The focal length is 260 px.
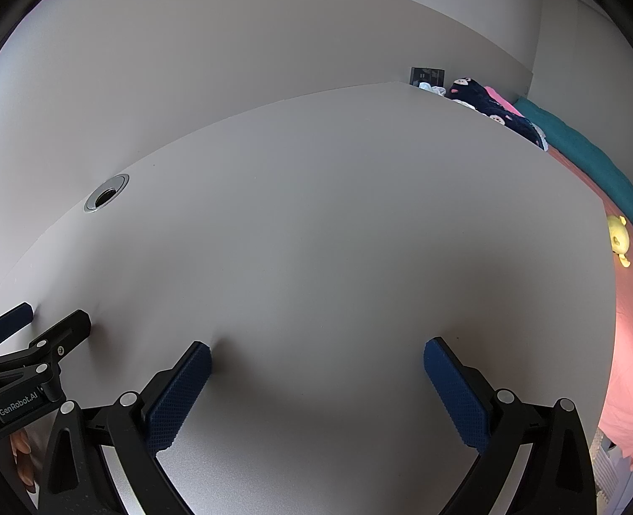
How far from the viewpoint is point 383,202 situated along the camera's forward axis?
0.17 metres

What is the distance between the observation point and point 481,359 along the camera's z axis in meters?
0.10

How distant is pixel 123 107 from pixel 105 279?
0.20 metres

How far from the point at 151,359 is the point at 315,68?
416 millimetres

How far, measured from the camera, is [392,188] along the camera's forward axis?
18.5cm

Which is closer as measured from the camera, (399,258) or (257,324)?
(257,324)

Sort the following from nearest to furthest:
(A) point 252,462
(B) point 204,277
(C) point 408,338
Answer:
1. (A) point 252,462
2. (C) point 408,338
3. (B) point 204,277

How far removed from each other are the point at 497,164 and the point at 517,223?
0.10 m

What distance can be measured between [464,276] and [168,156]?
0.984 ft

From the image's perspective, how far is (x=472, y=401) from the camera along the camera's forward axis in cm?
6.1

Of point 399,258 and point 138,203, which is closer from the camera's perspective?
point 399,258

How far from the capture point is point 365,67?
37.4 centimetres

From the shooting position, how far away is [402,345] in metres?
0.11

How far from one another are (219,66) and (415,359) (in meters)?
0.35

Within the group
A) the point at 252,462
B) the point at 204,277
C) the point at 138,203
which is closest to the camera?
the point at 252,462

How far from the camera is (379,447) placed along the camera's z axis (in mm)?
82

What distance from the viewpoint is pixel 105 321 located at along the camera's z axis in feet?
0.38

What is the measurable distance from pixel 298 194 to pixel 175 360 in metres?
0.13

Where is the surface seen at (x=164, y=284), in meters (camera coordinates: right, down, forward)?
(-0.091, 0.015, 0.134)

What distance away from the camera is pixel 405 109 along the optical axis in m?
0.32

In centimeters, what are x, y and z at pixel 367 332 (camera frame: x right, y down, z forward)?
(2.4, 3.5, 11.6)

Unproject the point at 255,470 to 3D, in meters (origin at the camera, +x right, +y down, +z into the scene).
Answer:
(-0.025, 0.086, 0.076)

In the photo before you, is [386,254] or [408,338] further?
[386,254]
